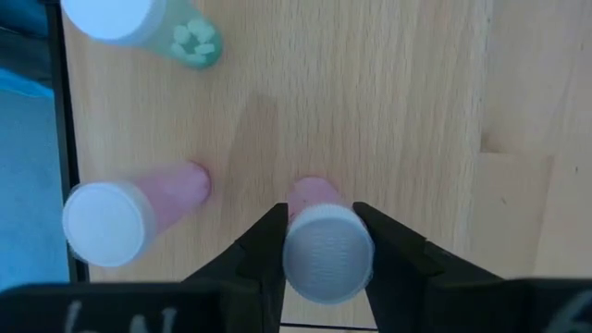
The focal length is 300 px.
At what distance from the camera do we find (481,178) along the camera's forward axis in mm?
179

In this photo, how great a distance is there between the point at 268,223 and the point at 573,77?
194mm

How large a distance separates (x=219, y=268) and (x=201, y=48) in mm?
101

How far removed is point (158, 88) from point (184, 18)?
45 millimetres

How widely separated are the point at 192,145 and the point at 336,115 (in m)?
0.071

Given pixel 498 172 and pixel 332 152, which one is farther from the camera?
pixel 498 172

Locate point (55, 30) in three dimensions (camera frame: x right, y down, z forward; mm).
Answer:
(-147, -84, 183)

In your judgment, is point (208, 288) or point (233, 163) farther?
point (233, 163)

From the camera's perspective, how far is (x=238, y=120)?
0.143 m

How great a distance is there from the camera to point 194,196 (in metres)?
0.135

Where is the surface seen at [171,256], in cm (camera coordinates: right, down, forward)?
(-6.5, 4.7, 15.7)

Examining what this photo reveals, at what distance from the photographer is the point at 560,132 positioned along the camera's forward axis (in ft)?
0.563

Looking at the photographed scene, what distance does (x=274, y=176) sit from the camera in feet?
0.477

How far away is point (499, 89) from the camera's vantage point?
0.171 meters

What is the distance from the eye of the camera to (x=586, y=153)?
0.564ft

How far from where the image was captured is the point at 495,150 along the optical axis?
0.176 metres

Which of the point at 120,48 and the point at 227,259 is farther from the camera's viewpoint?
the point at 120,48

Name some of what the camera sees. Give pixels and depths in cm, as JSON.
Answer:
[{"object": "pink bottle", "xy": [321, 243], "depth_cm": 7.9}, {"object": "green bottle", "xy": [153, 22], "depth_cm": 8.1}]
